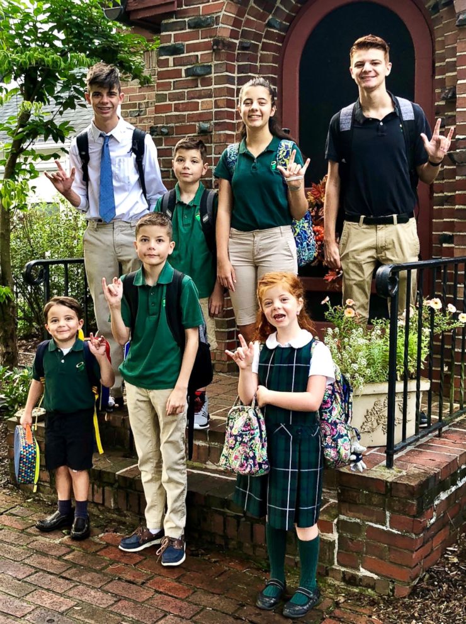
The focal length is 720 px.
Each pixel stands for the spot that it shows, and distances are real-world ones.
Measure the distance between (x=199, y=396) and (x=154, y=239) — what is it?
1.00m

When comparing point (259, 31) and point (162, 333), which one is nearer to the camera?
point (162, 333)

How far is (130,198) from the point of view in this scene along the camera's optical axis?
13.8ft

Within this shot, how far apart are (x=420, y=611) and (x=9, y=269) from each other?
4.23 metres

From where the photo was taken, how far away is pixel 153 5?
5.53 m

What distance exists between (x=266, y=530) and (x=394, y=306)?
3.70 ft

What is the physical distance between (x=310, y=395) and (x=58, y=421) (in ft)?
5.29

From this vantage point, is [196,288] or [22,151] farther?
[22,151]

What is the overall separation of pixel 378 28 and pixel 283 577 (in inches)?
148

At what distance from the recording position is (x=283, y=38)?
553 centimetres

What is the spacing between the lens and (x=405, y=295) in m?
3.88

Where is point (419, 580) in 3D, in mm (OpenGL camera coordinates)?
(827, -1193, -3195)

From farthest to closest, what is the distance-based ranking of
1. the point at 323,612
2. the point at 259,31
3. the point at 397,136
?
1. the point at 259,31
2. the point at 397,136
3. the point at 323,612

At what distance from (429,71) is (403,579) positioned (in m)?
3.33

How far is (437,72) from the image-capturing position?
4.68 m

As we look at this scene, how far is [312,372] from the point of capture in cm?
292

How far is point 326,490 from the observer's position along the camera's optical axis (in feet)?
11.8

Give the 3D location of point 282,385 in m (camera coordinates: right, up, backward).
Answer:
(0.20, -0.30, -2.97)

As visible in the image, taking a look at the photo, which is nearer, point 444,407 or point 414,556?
point 414,556

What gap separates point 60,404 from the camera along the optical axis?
3826mm

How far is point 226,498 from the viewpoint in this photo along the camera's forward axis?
3641 mm

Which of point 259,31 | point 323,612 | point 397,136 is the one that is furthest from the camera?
point 259,31

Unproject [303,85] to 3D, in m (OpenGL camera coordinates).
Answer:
(0.53, 1.72, -5.46)
